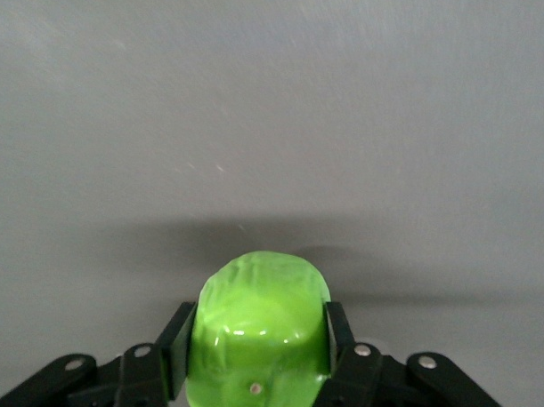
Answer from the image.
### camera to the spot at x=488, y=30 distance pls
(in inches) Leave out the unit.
6.9

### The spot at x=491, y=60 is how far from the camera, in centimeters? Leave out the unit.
17.8

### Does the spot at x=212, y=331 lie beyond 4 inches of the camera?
Yep

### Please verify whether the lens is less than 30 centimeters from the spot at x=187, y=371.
Yep

